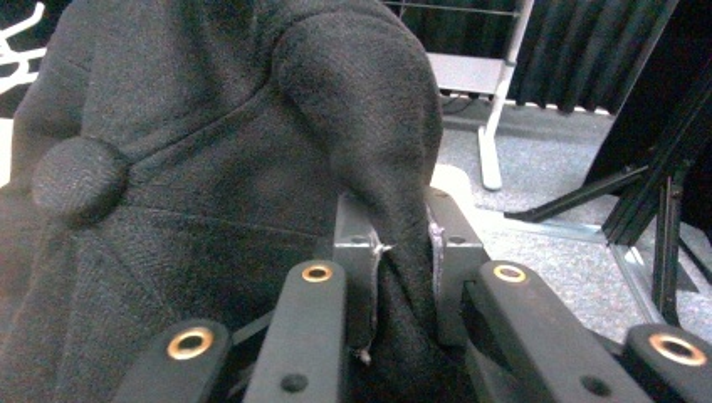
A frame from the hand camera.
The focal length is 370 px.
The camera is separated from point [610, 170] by 1246 millimeters.
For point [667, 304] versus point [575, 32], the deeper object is point [575, 32].
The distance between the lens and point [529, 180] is 1548 millimeters.
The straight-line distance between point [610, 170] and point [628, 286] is 388 millimeters.
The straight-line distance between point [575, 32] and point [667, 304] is 1303 millimeters.
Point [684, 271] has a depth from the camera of 1176 millimeters.
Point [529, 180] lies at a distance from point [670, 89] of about 570 millimeters.
